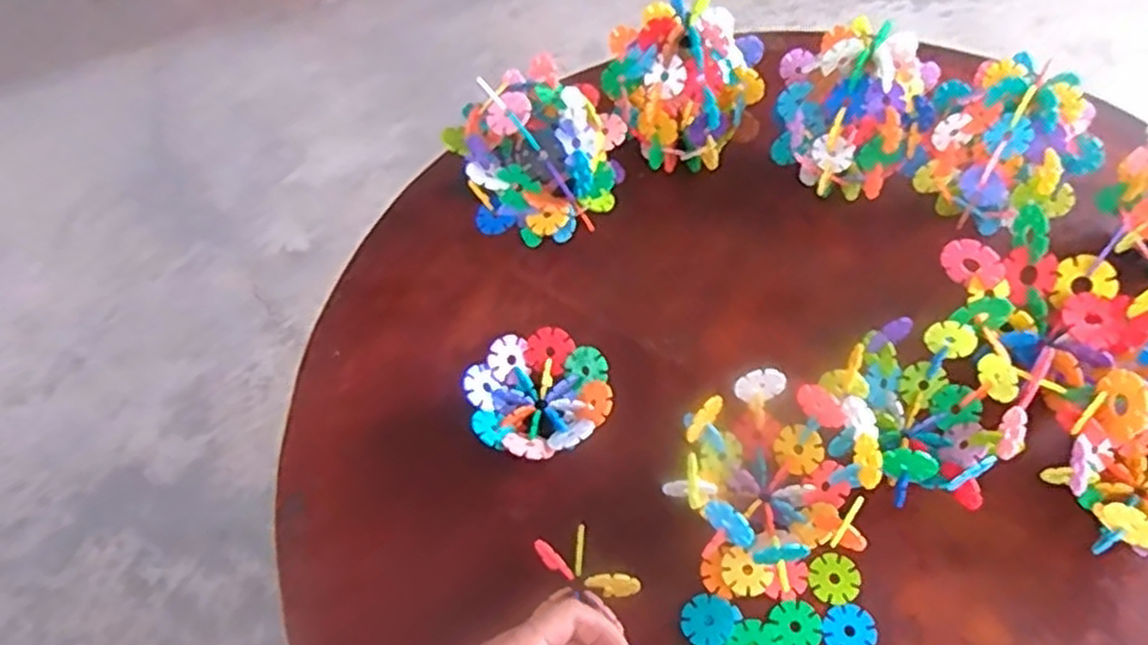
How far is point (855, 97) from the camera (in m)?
0.54
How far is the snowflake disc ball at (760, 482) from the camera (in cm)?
46.9
